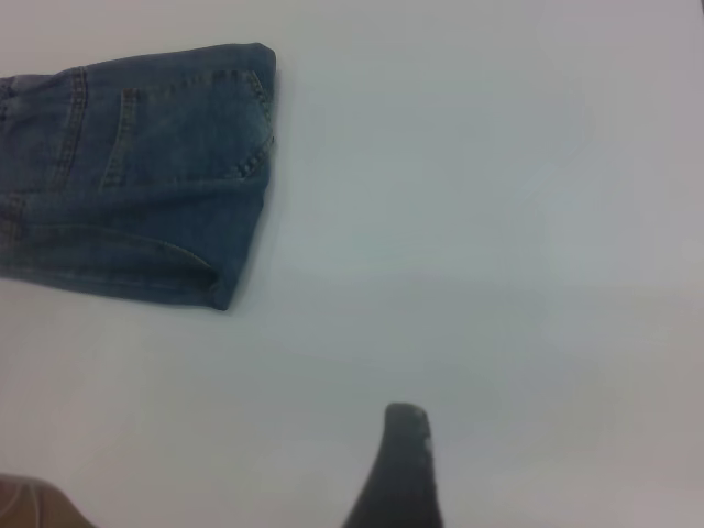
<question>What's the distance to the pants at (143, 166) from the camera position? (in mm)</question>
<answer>555</answer>
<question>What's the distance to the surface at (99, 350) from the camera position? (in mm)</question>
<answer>482</answer>
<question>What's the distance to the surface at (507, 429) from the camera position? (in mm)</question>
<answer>424</answer>
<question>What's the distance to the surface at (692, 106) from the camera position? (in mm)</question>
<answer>541</answer>
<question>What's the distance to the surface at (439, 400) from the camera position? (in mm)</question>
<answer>438</answer>
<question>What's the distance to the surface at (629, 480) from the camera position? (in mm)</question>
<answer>400</answer>
